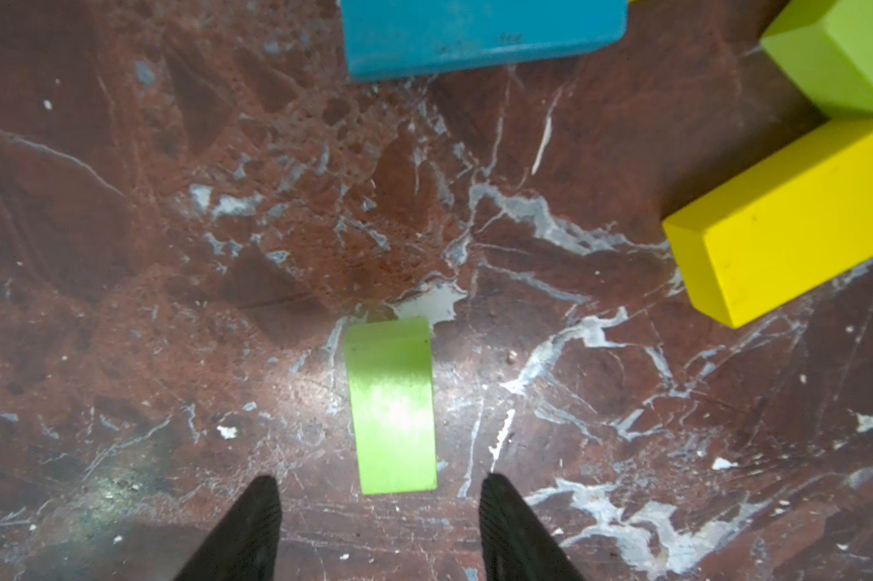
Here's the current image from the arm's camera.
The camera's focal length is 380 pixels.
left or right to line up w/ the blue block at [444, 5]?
right
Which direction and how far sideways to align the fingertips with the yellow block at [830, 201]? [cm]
right: 11 cm
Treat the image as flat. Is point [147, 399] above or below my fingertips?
above
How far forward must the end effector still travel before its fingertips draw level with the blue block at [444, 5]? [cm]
3 cm
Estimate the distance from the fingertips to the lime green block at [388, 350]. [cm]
3 cm
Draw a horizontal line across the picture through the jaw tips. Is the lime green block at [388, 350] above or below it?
above
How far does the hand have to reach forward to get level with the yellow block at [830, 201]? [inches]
1 in
